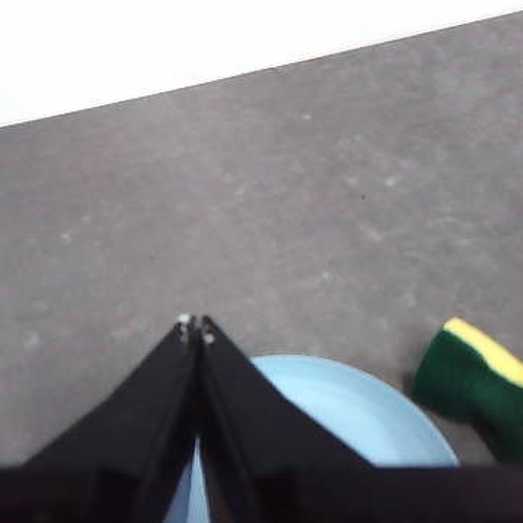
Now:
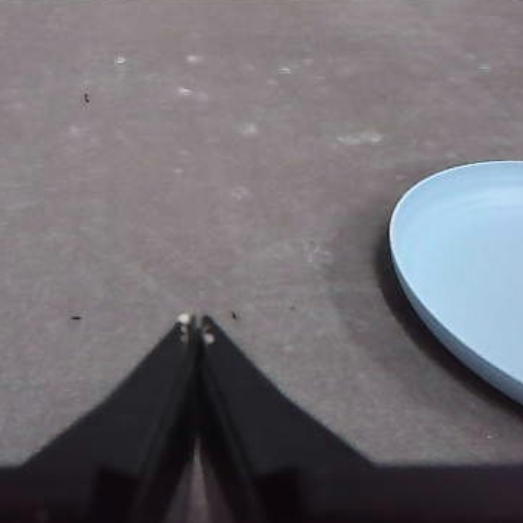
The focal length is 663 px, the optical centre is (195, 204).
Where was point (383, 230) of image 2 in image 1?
hidden
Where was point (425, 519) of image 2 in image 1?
on the gripper
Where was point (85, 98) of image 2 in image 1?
out of view
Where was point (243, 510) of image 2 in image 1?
on the gripper
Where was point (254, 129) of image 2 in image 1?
[36, 338]
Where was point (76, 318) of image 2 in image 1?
out of view
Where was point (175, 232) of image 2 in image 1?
out of view
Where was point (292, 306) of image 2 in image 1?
out of view
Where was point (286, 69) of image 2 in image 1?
[66, 236]
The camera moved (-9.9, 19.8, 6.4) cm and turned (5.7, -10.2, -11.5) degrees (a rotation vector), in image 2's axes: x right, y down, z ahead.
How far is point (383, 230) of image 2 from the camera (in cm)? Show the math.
Match in image 1: hidden, so can't triangulate
Depth by eye ≈ 37.6 cm
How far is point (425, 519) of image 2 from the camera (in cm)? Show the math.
Match in image 1: it moves with the camera, so can't triangulate
Depth by eye ≈ 5.2 cm
